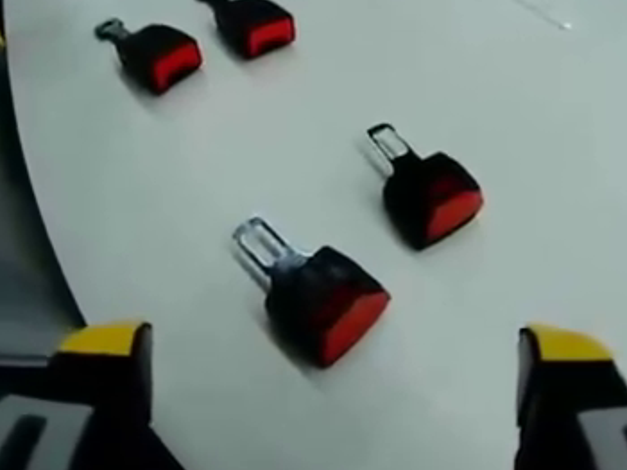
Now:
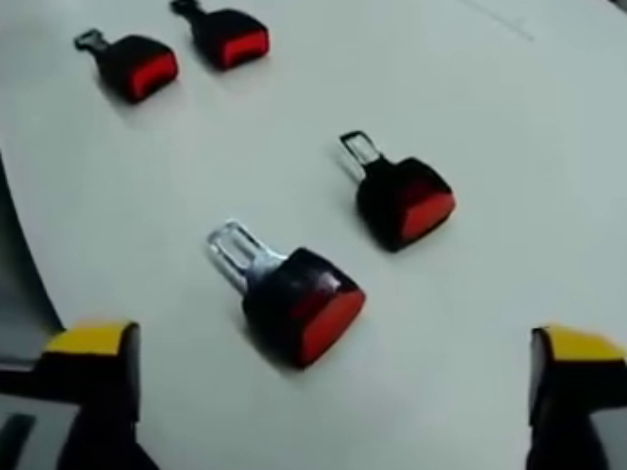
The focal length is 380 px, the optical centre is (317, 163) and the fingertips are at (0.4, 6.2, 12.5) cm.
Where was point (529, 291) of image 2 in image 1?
[550, 291]
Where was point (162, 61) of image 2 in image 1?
[185, 51]
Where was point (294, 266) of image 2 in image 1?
[318, 264]
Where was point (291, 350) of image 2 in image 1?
[313, 349]
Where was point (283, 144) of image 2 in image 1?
[309, 136]
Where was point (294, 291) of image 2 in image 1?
[318, 290]
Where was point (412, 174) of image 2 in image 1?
[440, 170]
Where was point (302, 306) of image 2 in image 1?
[325, 305]
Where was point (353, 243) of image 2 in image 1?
[379, 240]
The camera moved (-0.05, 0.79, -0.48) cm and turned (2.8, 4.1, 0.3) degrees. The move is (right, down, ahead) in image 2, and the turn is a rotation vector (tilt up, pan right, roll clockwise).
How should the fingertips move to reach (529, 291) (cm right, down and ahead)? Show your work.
In image 1: (550, 291)
Lens distortion: too large to triangulate
Estimated depth ≈ 21.0 cm
Right of the camera ≈ 13.8 cm
Down from the camera ≈ 8.3 cm
From the fingertips = (right, down, depth) - fingertips = (13.8, 8.3, 21.0) - (0.4, 6.2, 12.5) = (13.4, 2.1, 8.5) cm
Is that point where the fingertips would close? no
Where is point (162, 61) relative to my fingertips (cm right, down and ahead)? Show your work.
In image 1: (185, 51)
Lens distortion: too large to triangulate
Estimated depth ≈ 27.2 cm
Right of the camera ≈ -12.2 cm
Down from the camera ≈ -8.0 cm
From the fingertips = (right, down, depth) - fingertips = (-12.2, -8.0, 27.2) - (0.4, 6.2, 12.5) = (-12.6, -14.2, 14.7) cm
Is that point where the fingertips would close? no
